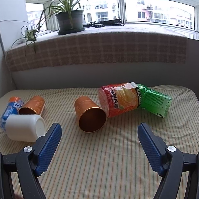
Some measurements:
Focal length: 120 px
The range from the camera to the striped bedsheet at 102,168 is 21.9 centimetres.
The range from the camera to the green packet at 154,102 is 28.6 centimetres.
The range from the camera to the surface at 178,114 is 30.1 centimetres.
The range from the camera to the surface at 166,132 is 26.0 centimetres.
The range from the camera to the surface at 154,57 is 45.2 centimetres.
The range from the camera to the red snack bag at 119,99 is 28.5 centimetres.
